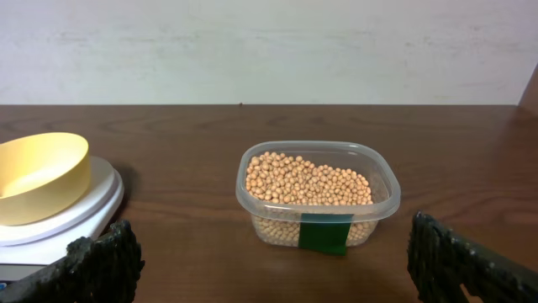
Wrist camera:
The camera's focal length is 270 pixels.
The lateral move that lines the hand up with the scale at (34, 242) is 23.0 cm to the left.
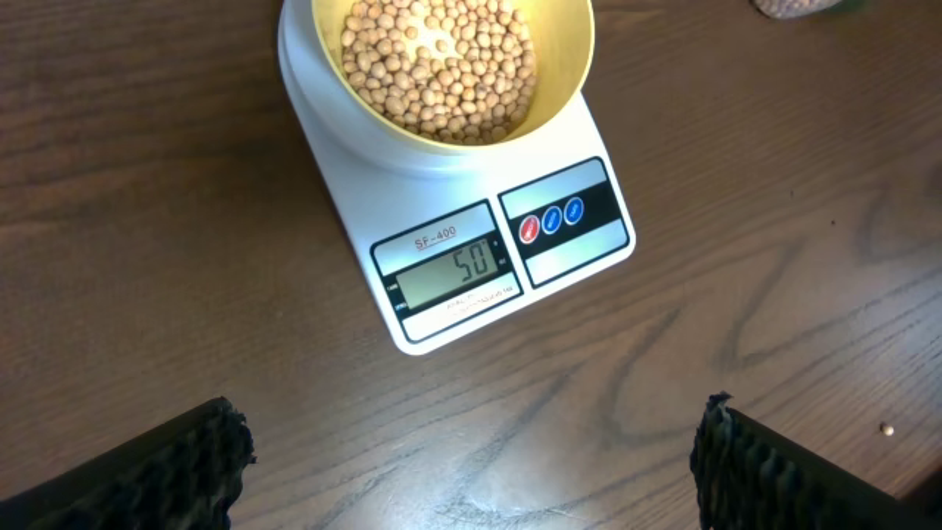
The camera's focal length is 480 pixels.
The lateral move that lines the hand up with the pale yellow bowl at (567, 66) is 4.3 cm to the right.
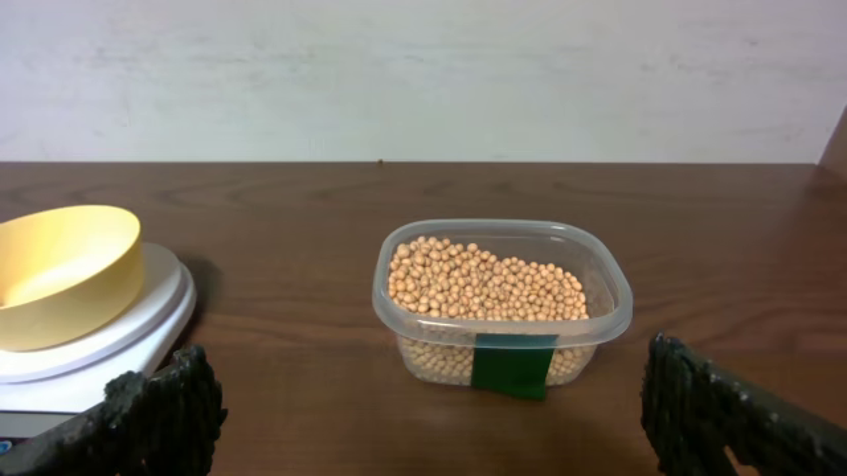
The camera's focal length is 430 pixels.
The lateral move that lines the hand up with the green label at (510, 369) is 5.5 cm to the right.
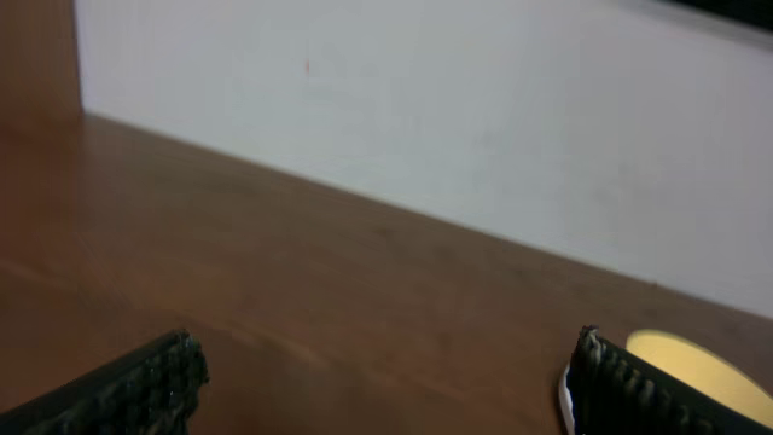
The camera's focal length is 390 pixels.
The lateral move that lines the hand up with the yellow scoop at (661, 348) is 23.3 cm to the right.
